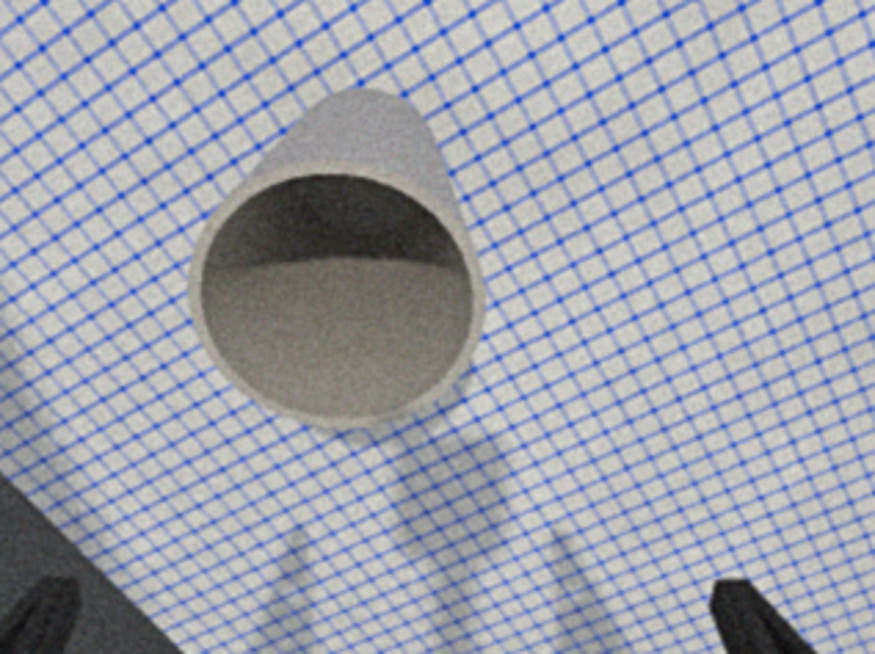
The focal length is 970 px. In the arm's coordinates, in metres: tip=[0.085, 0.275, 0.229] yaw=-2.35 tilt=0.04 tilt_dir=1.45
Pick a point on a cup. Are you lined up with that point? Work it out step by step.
Cup: pixel (340, 269)
Going straight down, the gripper lands at: (419, 138)
Gap right in the image ≈ -0.024 m
Gap up in the image ≈ -0.037 m
Image right, in the arm's axes = (cos(yaw), sin(yaw)) = (cos(-2.35), sin(-2.35)) = (-0.703, -0.711)
Image up, in the arm's axes = (-sin(yaw), cos(yaw)) = (0.711, -0.703)
Move = gap right * image right + gap up * image up = -0.024 * (-0.703, -0.711) + (-0.037) * (0.711, -0.703) = (-0.009, 0.043) m
New position = tip + move = (0.085, 0.275) + (-0.009, 0.043) = (0.076, 0.318) m
Length of the move = sqrt((-0.009)^2 + 0.043^2) = 0.044 m
Lined up (within 0.02 m)? 0.044 >= 0.02, so no
